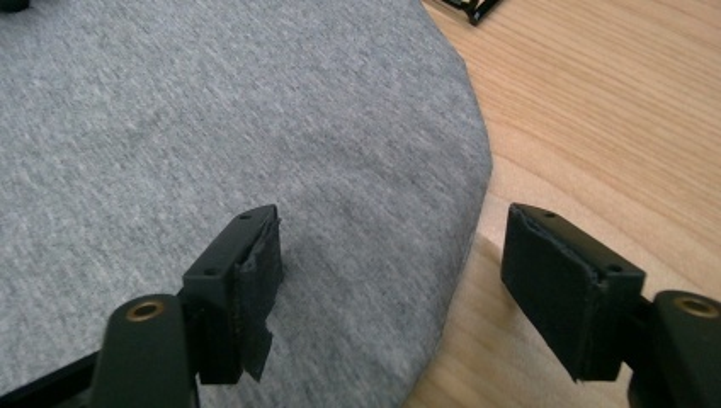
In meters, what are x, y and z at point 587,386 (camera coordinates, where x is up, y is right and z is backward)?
(-0.045, 0.055, -0.089)

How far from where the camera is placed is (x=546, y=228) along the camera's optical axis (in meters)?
0.08

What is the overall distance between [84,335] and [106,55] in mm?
107

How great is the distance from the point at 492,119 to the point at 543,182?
27 mm

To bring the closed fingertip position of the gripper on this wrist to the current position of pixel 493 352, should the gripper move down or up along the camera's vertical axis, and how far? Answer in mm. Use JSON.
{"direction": "down", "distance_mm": 33}

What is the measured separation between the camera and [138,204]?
0.383ft

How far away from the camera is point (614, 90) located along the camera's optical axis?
0.428 feet

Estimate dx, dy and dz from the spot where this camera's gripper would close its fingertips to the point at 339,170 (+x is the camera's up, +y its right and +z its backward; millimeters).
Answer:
(17, -15, -6)

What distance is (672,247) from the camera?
4.24 inches

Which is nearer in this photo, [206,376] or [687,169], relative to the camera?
[206,376]

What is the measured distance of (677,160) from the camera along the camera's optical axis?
0.390ft

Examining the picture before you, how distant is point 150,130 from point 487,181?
0.12 metres

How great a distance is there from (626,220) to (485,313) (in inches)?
2.11

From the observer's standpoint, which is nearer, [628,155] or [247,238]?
[247,238]

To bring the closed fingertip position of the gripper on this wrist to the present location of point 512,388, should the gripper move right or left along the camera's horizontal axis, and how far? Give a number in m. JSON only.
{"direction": "right", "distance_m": 0.031}

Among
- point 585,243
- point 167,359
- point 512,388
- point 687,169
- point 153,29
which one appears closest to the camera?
point 167,359

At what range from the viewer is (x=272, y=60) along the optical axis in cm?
13.9

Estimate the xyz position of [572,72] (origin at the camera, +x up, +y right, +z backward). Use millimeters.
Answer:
(48, 78, -134)

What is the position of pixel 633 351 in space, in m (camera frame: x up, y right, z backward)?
(-0.025, 0.046, -0.062)

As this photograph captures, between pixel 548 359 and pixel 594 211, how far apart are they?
47 mm

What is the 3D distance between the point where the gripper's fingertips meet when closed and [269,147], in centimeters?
4.8

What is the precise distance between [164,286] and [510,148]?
11.3cm

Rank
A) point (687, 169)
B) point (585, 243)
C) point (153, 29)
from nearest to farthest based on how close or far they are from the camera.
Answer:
point (585, 243)
point (687, 169)
point (153, 29)

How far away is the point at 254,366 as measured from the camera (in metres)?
0.07

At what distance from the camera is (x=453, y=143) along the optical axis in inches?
4.75

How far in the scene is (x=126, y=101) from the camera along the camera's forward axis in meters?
0.13

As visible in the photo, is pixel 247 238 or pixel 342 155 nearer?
pixel 247 238
